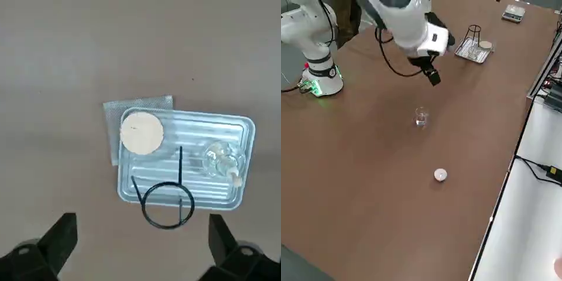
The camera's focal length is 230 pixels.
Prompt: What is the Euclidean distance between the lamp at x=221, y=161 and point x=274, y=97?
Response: 15.7 cm.

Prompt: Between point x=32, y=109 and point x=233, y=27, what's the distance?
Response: 40.5 cm.

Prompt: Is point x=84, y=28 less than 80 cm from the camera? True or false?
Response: True.

